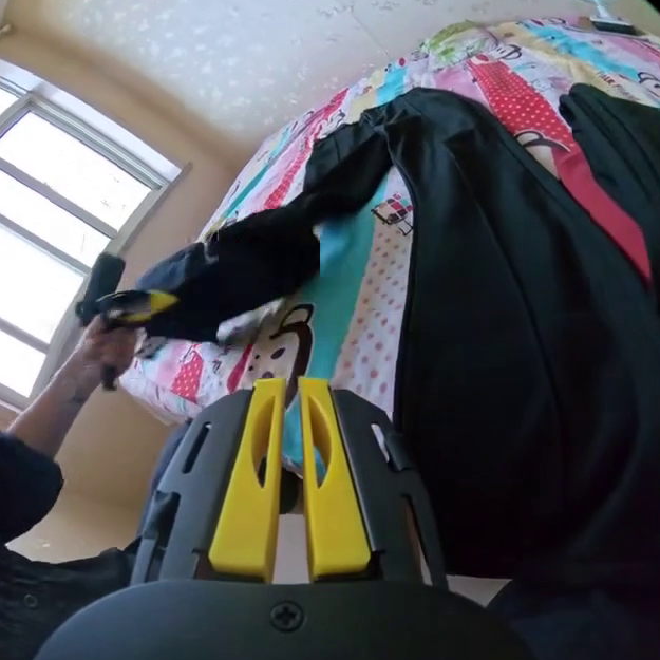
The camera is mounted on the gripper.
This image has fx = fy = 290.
the spot at pixel (302, 261) z distance from camera:
49.7cm.
real distance the spot at pixel (384, 488) to the spot at pixel (460, 290):
25.8cm.
lens-to-spot at pixel (330, 143) distance:
85.3cm.
front-most of the spot at pixel (460, 290), the spot at pixel (384, 488):
The spot at pixel (384, 488).
the spot at pixel (391, 310) z distance from camera:
36.4cm.
range the spot at pixel (330, 143) to the spot at pixel (391, 310):
75.1cm.
extra camera distance the spot at pixel (331, 361) compared to the spot at pixel (357, 488):
30.1cm.
